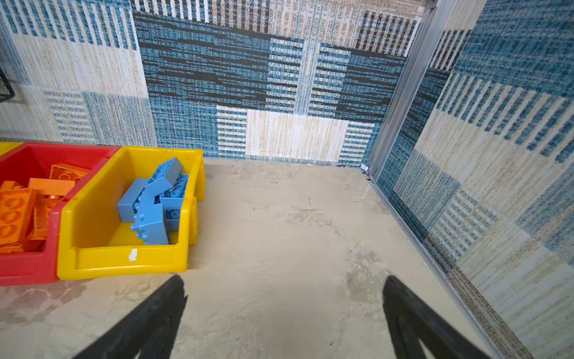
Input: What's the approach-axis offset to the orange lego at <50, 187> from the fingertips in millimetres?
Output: 166 millimeters
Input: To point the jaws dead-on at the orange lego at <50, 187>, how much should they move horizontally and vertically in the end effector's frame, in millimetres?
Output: left by 308 millimeters, down by 41 millimeters
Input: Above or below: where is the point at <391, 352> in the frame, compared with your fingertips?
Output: below
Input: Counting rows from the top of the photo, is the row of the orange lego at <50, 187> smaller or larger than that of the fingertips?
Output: smaller
